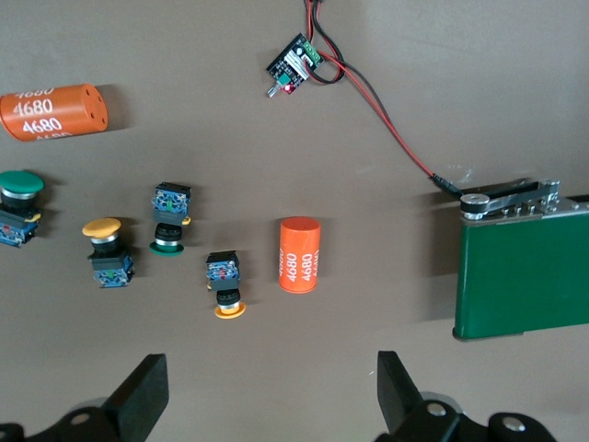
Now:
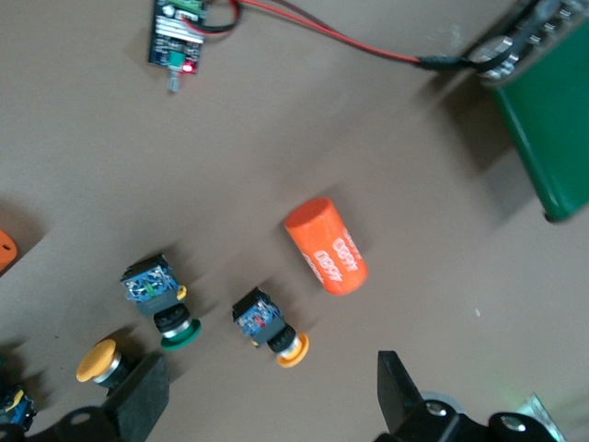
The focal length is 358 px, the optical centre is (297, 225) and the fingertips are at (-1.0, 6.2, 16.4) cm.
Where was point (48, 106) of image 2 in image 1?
[189, 55]
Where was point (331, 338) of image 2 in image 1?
[260, 319]
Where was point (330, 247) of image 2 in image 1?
[300, 255]
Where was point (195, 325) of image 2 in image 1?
[179, 248]
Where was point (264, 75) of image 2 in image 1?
[330, 122]
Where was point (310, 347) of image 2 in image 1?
[242, 315]
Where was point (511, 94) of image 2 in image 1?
[471, 233]
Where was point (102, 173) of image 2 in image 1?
[191, 114]
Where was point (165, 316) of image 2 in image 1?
[166, 228]
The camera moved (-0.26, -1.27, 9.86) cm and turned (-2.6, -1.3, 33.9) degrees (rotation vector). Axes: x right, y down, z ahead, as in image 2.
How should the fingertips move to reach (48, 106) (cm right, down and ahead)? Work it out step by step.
Match in image 1: (189, 55)
Lens distortion: small
With the camera's turn undone = (189, 55) rotated by (2.6, 1.3, -33.9) degrees = (114, 126)
Parallax in x = 114 - 48 = 66 px
Pixels from centre = 114 - 297 = -183 px
Depth = (focal length × move right - pixels from centre × move ahead) / parallax = (358 × (-0.26) - (-183) × 9.86) / 66 = (-93.08 - (-1804.38)) / 66 = 1711.3 / 66 = 25.9 cm
Right of the camera ≈ -18.3 cm
Down from the camera ≈ -8.7 cm
Offset = (right, down, depth) - fingertips = (-18.3, -8.7, 25.9) - (-1.0, 6.2, 16.4) = (-17.3, -14.9, 9.5) cm
Is that point where the fingertips would close? no
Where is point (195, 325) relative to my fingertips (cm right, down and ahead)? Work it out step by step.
Match in image 1: (179, 248)
Lens distortion: small
With the camera's turn undone = (179, 248) rotated by (2.6, 1.3, -33.9) degrees = (216, 291)
Parallax in y = 291 - 325 = -34 px
Pixels from centre = 291 - 225 = 66 px
Depth = (focal length × move down - pixels from centre × move ahead) / parallax = (358 × (-1.27) - 66 × 9.86) / (-34) = (-454.66 - 650.76) / (-34) = -1105.42 / (-34) = 32.5 cm
Right of the camera = (x - centre x) × depth / focal length = (195 - 297) × 32.5 / 358 = -9.3 cm
Down from the camera = (y - centre y) × depth / focal length = (325 - 225) × 32.5 / 358 = 9.1 cm
Offset = (right, down, depth) - fingertips = (-9.3, 9.1, 32.5) - (-1.0, 6.2, 16.4) = (-8.3, 2.9, 16.1) cm
Is that point where the fingertips would close? no
